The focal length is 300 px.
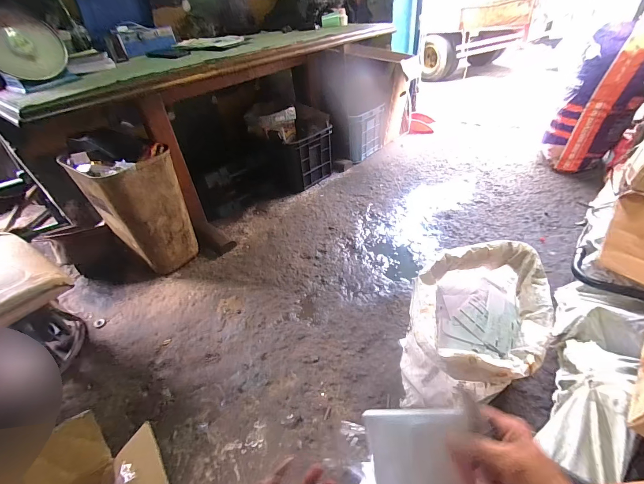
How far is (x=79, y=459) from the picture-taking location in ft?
1.625

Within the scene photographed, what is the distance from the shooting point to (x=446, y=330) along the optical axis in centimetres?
86.3

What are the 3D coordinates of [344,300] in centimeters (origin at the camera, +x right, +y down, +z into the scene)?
(8.8, 22.7, 117.8)

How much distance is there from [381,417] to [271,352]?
69.9 cm

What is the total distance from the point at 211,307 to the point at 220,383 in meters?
0.338

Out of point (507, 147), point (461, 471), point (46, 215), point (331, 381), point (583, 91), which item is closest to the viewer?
point (461, 471)

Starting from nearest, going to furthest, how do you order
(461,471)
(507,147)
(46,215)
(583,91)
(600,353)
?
(461,471) < (600,353) < (583,91) < (46,215) < (507,147)

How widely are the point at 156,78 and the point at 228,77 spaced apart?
526 millimetres

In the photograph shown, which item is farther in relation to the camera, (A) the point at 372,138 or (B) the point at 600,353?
(A) the point at 372,138

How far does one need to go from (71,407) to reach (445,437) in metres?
1.041

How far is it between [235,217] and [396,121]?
1.299 meters

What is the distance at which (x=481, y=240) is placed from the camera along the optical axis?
1.349 meters

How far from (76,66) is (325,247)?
41.95 inches

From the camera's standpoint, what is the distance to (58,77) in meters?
0.885

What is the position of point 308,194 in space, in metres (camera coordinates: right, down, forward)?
(-0.076, -0.278, 1.759)

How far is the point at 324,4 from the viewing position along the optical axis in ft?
5.188

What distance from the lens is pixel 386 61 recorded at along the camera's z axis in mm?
1750

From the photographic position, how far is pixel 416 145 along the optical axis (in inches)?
84.40

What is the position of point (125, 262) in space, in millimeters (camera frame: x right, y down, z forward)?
(-845, 88, 1300)

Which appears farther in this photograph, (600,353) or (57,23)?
(57,23)

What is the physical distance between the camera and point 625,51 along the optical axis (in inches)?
52.06

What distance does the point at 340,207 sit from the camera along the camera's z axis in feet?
5.435
